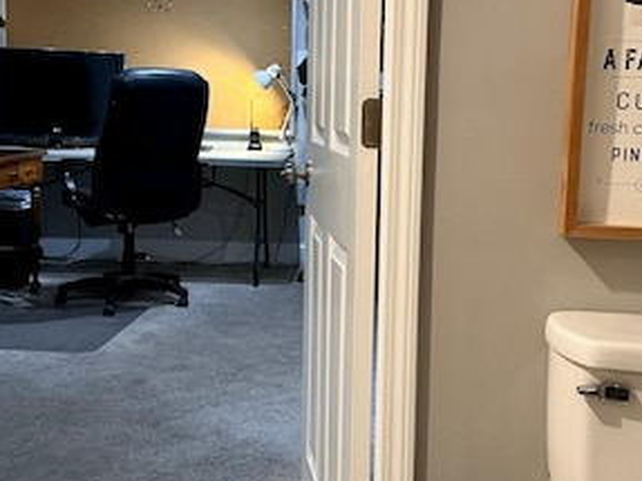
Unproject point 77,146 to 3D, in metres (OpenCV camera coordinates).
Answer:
(-1.35, -0.52, 5.14)

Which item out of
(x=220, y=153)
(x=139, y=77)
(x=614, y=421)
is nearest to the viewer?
(x=614, y=421)

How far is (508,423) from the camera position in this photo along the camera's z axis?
1.55m

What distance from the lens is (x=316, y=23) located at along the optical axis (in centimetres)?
210

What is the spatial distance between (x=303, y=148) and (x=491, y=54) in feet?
12.3

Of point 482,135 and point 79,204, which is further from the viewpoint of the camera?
point 79,204

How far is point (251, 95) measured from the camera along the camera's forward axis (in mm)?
5608

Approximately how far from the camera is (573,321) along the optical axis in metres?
1.43

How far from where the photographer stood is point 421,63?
1447 mm

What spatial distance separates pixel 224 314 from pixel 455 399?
302 centimetres

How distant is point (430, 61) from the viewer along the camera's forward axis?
57.5 inches

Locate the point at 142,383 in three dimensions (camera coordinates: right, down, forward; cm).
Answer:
(-66, 53, 347)

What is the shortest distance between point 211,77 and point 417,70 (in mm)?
4317

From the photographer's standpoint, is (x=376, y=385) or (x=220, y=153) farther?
(x=220, y=153)

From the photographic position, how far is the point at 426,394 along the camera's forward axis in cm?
155

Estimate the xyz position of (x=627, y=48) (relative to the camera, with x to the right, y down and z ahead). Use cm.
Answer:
(48, -30, 142)

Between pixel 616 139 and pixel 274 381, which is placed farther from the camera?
pixel 274 381

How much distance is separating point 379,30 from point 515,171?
12.8 inches

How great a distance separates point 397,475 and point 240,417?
5.46ft

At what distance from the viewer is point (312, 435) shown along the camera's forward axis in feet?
7.13

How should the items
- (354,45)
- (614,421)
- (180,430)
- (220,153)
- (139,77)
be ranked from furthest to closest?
(220,153) > (139,77) > (180,430) > (354,45) > (614,421)

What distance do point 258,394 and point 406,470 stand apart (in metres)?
1.88

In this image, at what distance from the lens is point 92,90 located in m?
5.13
